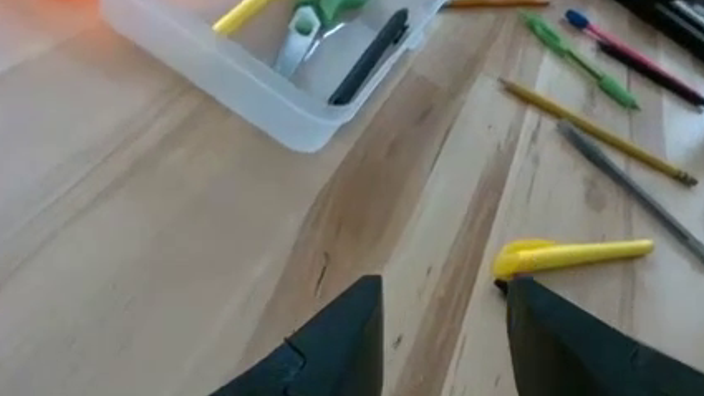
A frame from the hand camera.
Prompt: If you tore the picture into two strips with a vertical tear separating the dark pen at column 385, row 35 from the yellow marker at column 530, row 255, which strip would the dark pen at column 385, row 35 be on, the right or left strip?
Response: Left

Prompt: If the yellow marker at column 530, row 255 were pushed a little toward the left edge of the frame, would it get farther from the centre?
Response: No

